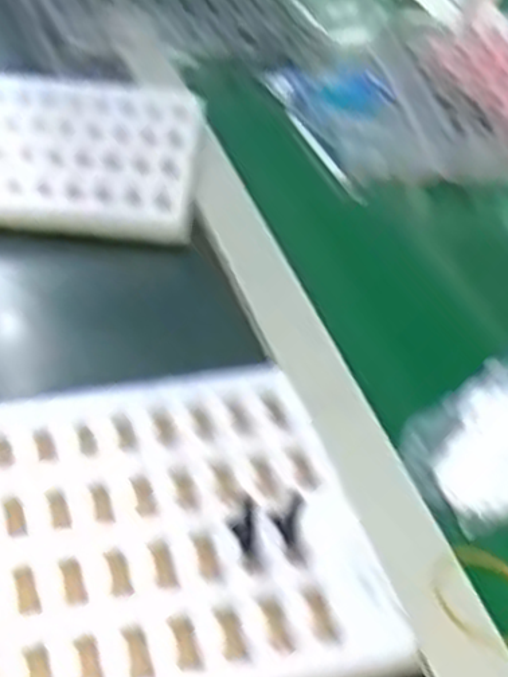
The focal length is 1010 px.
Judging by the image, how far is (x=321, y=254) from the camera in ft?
3.189

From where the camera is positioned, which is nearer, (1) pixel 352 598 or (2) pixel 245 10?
(1) pixel 352 598

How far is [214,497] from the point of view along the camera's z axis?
47.5 cm

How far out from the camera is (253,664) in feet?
1.326

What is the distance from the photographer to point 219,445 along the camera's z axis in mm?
505

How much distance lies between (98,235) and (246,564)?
0.313 metres

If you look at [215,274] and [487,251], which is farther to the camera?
[487,251]

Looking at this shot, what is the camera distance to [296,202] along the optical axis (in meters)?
0.967

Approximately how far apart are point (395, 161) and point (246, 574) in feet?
1.471

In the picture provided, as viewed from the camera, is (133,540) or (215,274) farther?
(215,274)

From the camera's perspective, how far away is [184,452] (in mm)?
498

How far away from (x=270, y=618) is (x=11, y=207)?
0.369 m

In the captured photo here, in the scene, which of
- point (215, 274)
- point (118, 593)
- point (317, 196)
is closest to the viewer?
point (118, 593)

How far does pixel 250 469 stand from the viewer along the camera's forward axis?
1.602ft

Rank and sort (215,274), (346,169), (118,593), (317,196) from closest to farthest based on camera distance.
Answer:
1. (118,593)
2. (215,274)
3. (346,169)
4. (317,196)

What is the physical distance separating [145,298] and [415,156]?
24.0 centimetres

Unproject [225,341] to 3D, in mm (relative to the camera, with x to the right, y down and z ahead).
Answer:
(-20, 3, 705)

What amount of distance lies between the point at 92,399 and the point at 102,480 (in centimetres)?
5.4

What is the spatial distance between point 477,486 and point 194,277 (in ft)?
0.860

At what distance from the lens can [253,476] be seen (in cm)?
48.5

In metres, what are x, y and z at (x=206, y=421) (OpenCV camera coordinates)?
(-0.025, 0.043, 0.520)

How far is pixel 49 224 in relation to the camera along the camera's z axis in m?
0.686

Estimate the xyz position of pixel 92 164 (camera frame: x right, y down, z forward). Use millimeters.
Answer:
(-112, -118, 714)
